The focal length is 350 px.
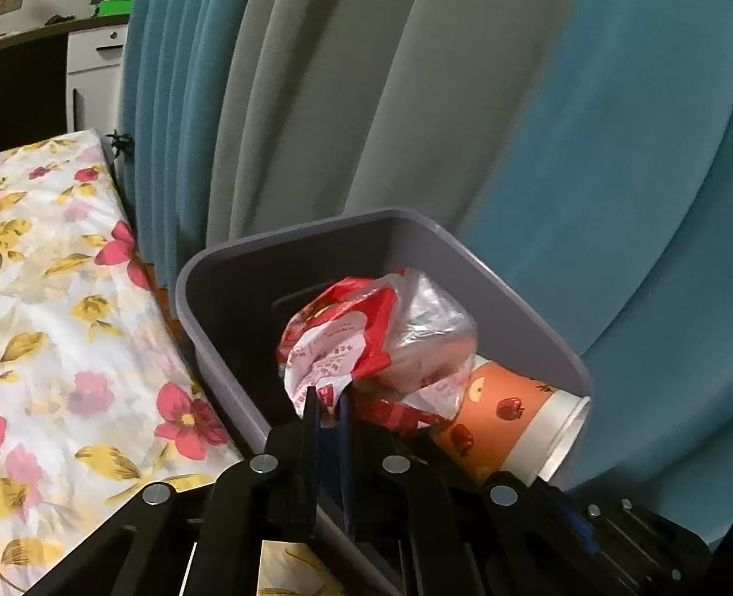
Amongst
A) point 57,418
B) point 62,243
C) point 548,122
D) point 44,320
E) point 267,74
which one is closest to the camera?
point 57,418

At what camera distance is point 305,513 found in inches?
2.45

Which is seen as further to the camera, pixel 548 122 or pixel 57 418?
pixel 548 122

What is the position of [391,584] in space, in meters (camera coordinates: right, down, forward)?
(0.012, 0.103, 0.093)

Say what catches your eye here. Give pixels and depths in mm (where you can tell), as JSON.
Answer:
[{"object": "cup", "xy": [512, 422], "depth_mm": 136}, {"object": "crumpled red-and-clear plastic bag", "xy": [352, 338]}, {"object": "grey-purple plastic bin", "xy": [244, 286], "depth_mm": 213}]

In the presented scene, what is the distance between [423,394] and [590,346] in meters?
0.194

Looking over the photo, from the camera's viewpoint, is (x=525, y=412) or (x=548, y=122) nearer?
(x=525, y=412)

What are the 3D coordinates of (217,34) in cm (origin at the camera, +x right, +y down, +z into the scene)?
(-15.6, -30.0, 27.9)

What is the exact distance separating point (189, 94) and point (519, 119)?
379 millimetres

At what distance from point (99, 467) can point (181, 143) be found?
0.453 metres

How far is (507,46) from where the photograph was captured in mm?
200

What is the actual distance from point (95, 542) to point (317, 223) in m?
0.224

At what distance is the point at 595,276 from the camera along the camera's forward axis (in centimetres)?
22.0

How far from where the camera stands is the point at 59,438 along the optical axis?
11.0 centimetres

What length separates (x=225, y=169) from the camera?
369 millimetres

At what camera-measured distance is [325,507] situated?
110 millimetres

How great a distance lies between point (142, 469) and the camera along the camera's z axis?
4.84 inches

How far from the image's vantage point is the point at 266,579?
0.111 metres
